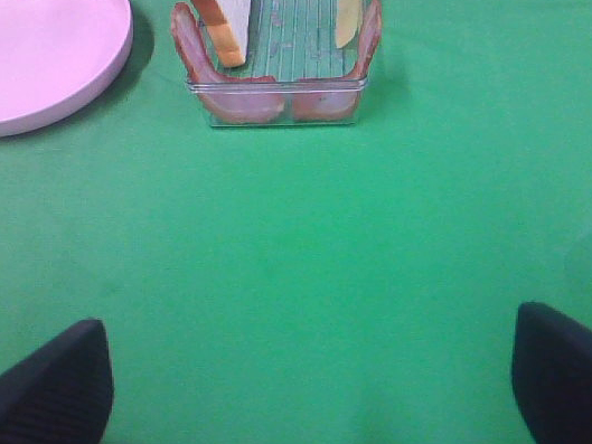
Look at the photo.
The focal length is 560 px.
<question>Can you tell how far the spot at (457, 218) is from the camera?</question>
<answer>15.0 in</answer>
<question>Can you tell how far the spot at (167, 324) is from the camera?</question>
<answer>14.0 in</answer>
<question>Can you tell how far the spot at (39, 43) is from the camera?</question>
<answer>19.6 in</answer>
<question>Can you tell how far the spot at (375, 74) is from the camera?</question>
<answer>18.1 in</answer>
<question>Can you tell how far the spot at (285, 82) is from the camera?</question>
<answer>15.4 in</answer>
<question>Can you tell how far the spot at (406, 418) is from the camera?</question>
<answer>12.4 in</answer>
